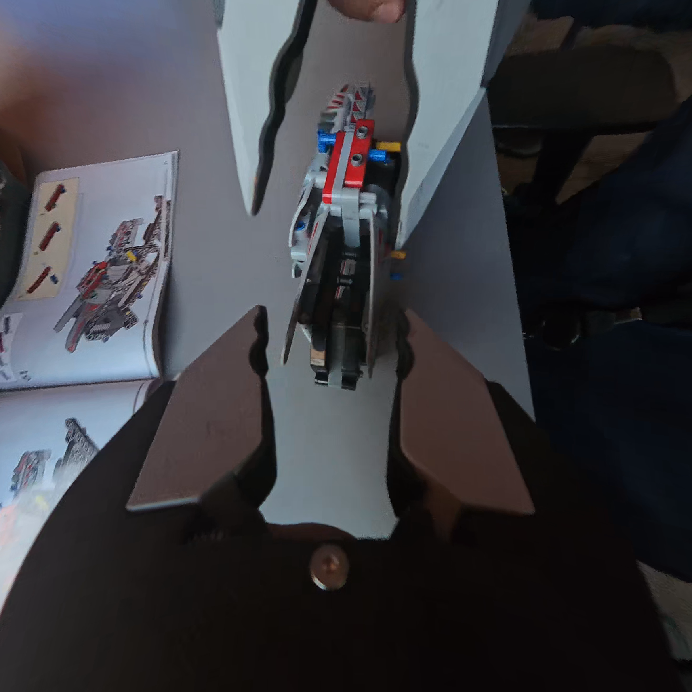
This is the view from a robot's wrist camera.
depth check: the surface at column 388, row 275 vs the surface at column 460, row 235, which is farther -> The surface at column 460, row 235 is farther.
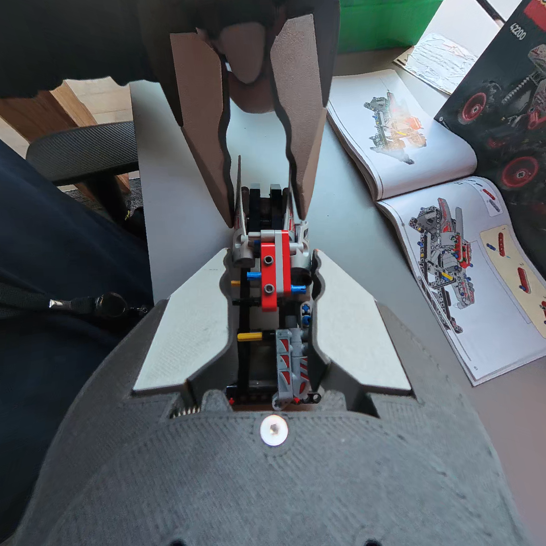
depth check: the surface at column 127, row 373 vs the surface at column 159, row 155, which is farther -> The surface at column 159, row 155 is farther.
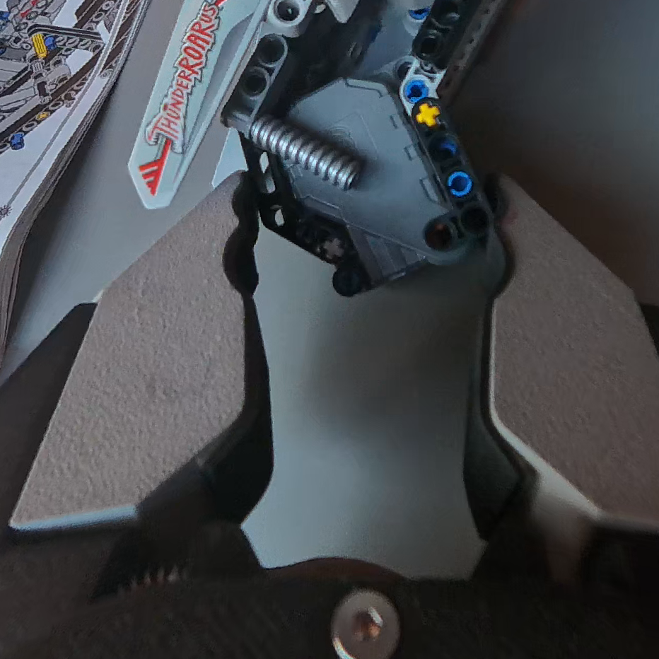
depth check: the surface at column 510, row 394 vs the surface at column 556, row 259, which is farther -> The surface at column 556, row 259 is farther.
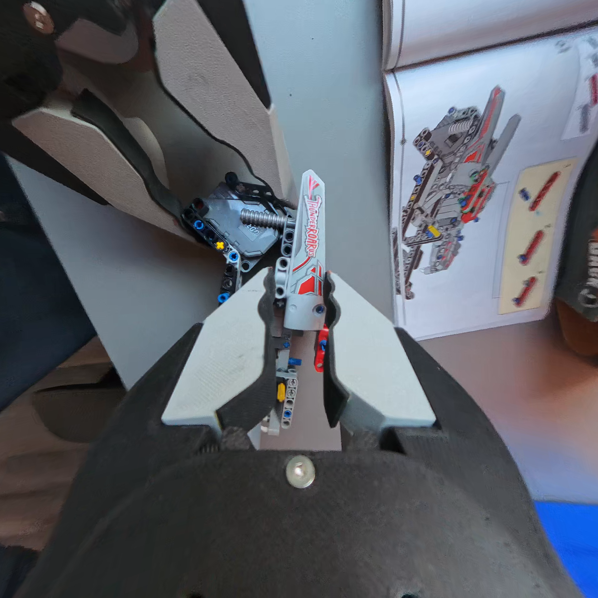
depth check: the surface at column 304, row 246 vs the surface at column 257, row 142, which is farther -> The surface at column 304, row 246 is farther.
